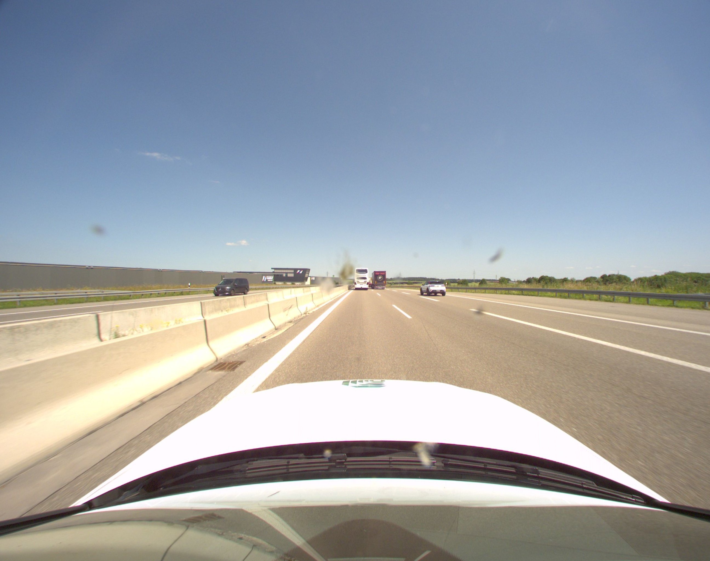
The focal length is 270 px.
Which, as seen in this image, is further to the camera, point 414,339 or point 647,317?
point 647,317

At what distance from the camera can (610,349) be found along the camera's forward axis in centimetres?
573

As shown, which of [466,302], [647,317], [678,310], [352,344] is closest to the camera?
[352,344]

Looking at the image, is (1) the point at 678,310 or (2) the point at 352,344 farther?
(1) the point at 678,310

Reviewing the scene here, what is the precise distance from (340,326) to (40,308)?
795 inches

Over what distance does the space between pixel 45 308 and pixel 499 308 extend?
1058 inches

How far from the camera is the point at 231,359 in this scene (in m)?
5.18

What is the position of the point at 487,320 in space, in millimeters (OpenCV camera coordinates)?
(4715, 1526, 9807)

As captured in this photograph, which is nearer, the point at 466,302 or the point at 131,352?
the point at 131,352

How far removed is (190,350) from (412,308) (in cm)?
1142

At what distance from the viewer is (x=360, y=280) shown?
46.7 m

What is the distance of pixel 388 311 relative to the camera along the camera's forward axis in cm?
1342

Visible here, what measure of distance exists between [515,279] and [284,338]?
3536 centimetres

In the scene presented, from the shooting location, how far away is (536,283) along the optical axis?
30.2 meters

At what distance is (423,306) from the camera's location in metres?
15.4

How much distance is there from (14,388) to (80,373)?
0.53 metres

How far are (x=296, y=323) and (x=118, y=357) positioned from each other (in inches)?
251

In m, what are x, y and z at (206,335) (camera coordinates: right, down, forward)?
(-2.97, 1.09, 5.16)

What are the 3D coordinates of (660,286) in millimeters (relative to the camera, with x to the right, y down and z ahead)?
(23047, 546, 20358)

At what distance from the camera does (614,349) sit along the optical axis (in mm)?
5645

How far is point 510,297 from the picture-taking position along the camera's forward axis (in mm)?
22776

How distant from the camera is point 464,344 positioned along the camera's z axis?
20.7 feet

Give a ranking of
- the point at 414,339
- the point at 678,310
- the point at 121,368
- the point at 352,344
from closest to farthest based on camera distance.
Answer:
the point at 121,368 < the point at 352,344 < the point at 414,339 < the point at 678,310
